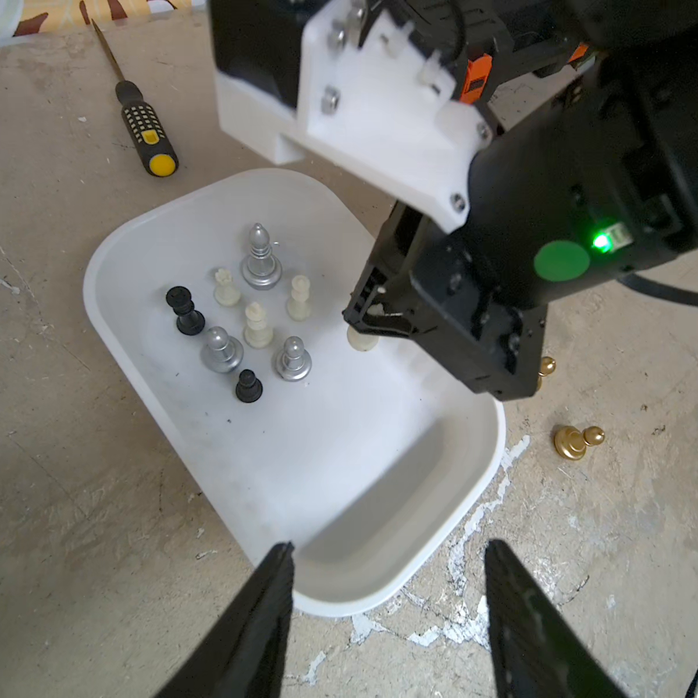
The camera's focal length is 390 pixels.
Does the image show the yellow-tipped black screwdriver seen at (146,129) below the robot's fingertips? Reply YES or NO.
NO
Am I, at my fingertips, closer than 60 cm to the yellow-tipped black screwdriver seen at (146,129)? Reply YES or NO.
YES
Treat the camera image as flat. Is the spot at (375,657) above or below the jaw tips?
below
